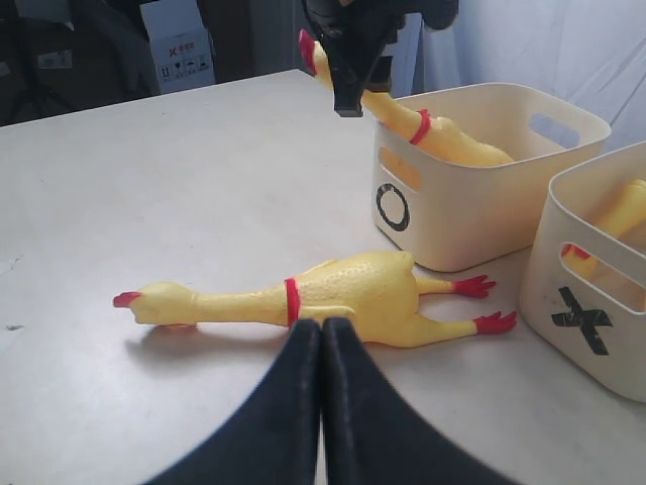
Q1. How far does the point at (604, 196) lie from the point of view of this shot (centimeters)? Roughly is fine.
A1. 52 cm

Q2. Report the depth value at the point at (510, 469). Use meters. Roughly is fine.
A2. 0.38 m

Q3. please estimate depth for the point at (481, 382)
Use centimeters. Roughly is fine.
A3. 44 cm

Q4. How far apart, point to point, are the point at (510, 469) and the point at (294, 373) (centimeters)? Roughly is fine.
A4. 36 cm

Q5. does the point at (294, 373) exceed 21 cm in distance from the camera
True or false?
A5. False

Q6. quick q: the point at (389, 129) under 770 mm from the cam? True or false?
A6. True

